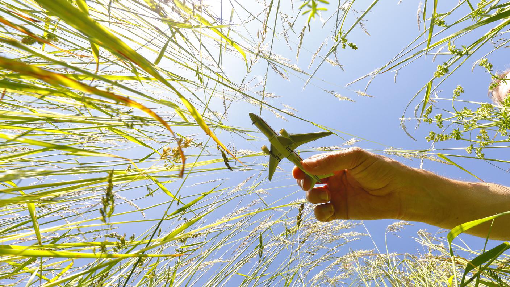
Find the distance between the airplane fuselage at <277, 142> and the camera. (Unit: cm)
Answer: 29.6 cm
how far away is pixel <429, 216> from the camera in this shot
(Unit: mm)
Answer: 351 mm
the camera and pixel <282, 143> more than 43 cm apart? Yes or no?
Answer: no
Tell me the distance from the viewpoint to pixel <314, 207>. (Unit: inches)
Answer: 14.1 in
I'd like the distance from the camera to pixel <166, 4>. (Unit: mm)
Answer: 173 mm
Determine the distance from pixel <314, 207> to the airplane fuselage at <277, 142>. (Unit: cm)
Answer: 11.5 cm
